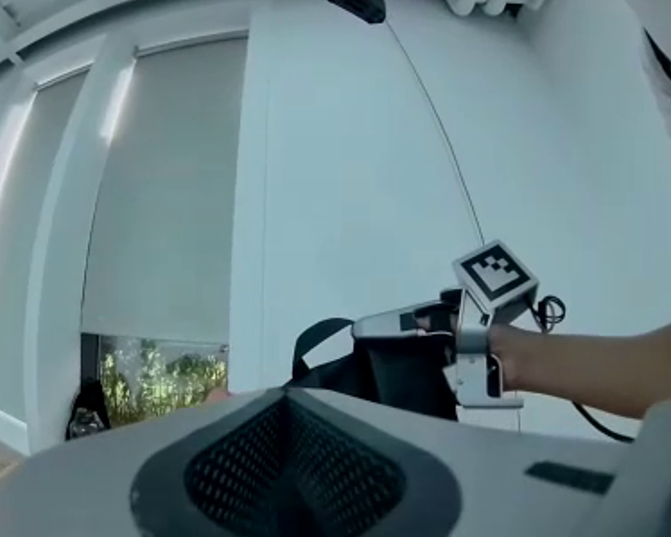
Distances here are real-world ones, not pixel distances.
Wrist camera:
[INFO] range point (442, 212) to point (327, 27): 100 centimetres.
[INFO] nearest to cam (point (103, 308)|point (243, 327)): Point (243, 327).
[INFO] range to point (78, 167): 81 centimetres.
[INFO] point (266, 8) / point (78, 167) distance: 122 centimetres.
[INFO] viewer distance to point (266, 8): 98 centimetres.
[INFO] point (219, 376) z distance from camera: 101 centimetres.
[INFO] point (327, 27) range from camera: 99 centimetres.
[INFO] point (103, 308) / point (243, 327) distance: 75 centimetres.
